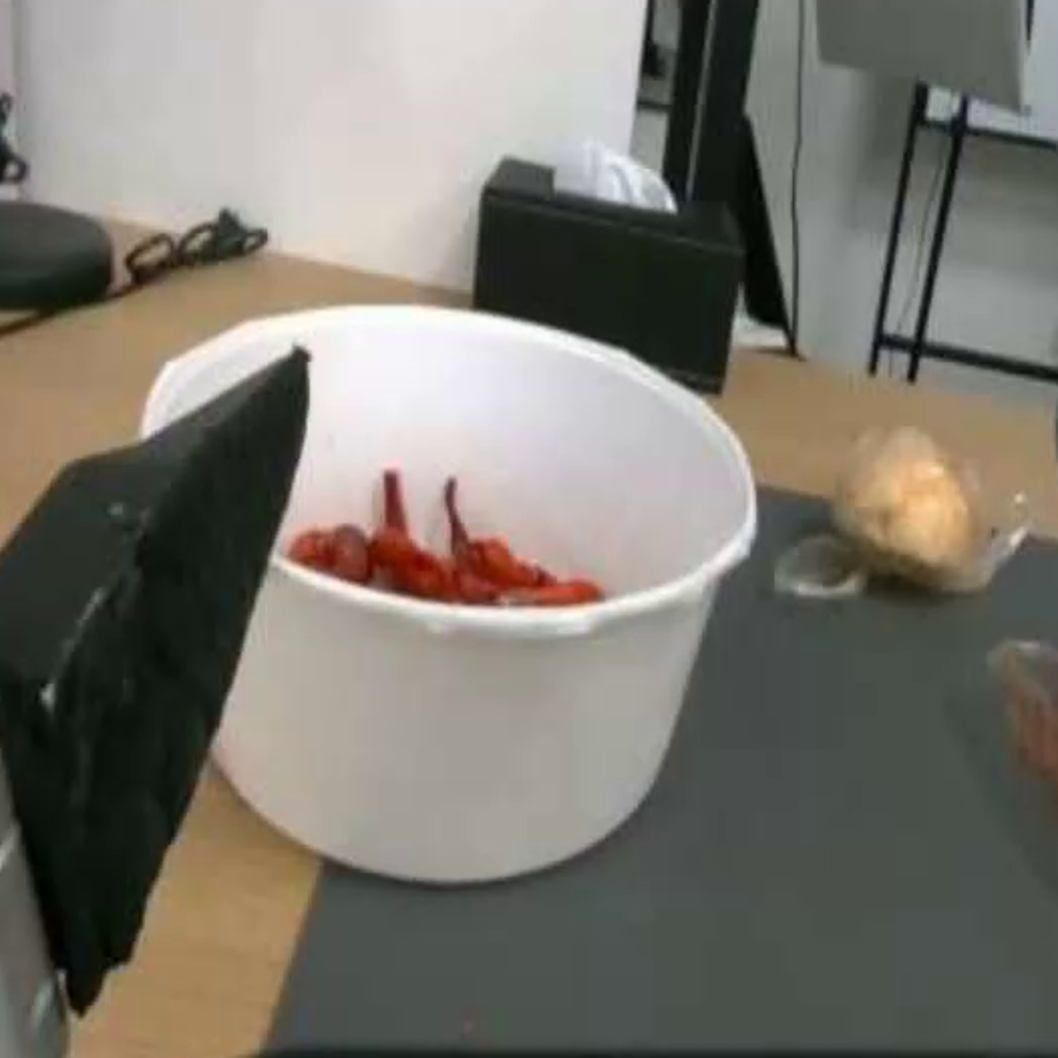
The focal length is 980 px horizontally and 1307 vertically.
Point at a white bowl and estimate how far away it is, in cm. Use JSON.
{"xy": [421, 739], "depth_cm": 29.5}
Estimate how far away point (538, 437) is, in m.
0.48
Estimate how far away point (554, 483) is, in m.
0.47
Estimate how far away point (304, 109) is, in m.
0.85
